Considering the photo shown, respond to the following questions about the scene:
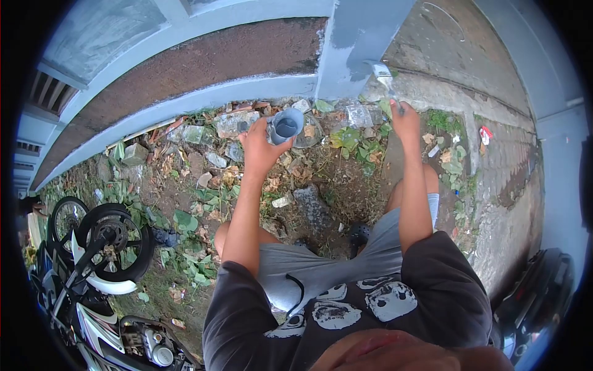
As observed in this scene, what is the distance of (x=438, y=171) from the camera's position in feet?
3.022

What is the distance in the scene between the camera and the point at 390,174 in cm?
86.4

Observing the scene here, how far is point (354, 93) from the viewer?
27.84 inches

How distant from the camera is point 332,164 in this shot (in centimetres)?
85.1

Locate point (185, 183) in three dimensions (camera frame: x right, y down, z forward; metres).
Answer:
(-0.607, -0.002, 0.828)

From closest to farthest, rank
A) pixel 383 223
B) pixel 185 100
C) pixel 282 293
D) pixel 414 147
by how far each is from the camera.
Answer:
1. pixel 414 147
2. pixel 282 293
3. pixel 383 223
4. pixel 185 100

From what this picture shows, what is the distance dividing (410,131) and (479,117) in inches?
45.68

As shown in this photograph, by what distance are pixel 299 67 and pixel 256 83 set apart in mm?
183

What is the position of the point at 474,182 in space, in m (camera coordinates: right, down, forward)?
(1.144, -0.005, 0.899)

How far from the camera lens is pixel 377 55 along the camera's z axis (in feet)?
1.463

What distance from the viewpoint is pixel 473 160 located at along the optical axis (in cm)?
84.7

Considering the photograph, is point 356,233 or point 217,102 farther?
point 356,233

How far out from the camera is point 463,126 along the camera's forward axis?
848 mm

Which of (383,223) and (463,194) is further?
(463,194)

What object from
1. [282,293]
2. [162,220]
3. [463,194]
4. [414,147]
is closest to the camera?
[414,147]

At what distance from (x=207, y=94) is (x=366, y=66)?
0.609 m

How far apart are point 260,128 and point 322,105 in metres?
0.440

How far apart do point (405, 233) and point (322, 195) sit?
0.495 meters

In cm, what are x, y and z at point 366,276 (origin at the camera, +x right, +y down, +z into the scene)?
(17.5, 26.3, 47.2)

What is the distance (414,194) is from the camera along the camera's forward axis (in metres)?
0.384

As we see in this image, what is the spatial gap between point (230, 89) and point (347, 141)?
0.547 meters

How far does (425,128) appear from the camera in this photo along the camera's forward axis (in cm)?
87.9

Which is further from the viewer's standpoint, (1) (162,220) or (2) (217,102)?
(1) (162,220)
